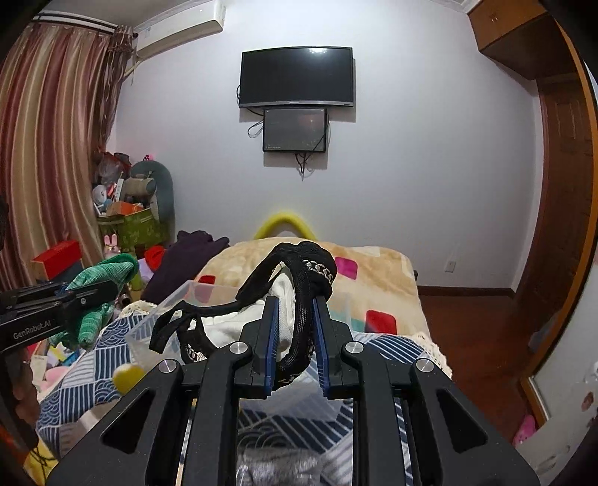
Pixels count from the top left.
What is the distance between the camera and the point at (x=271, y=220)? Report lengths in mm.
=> Somewhere near 1554 mm.
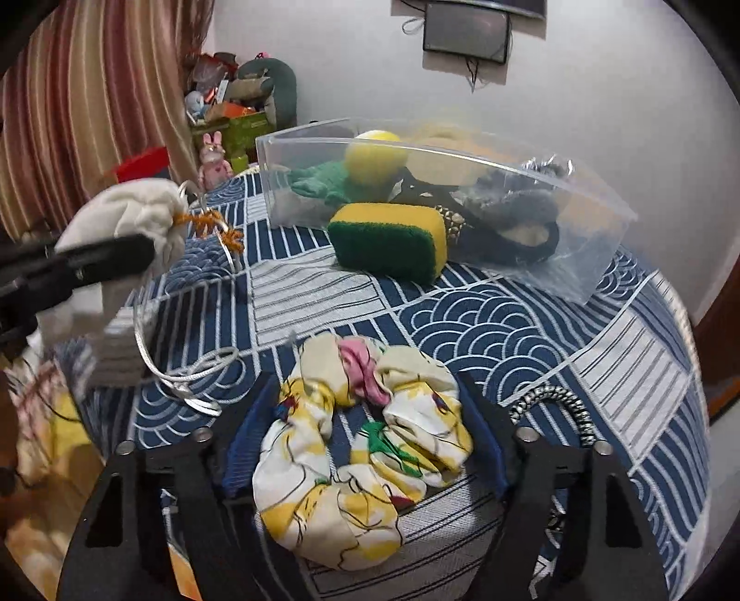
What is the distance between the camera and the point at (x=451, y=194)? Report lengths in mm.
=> Somewhere near 148 mm.
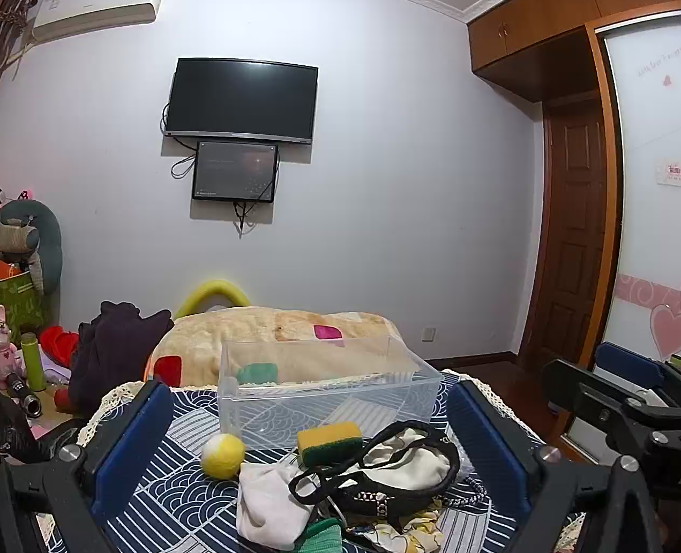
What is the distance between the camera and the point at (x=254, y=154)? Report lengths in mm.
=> Somewhere near 1449 mm.
